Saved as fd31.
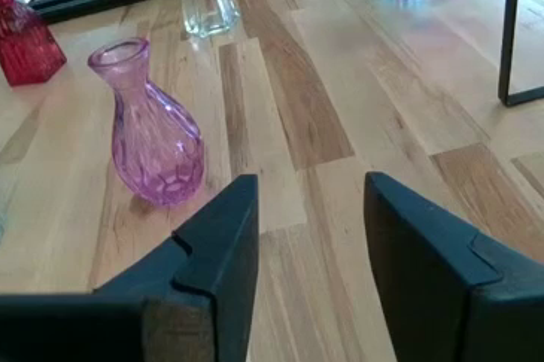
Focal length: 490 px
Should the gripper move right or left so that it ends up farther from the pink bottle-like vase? right
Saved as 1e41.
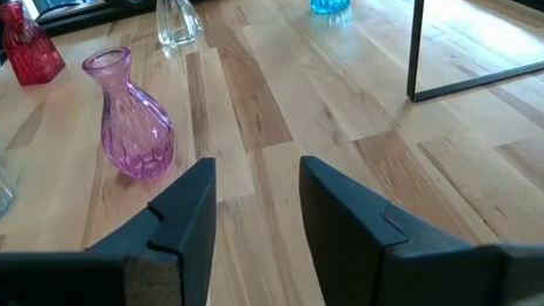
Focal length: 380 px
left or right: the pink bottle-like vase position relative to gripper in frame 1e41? left
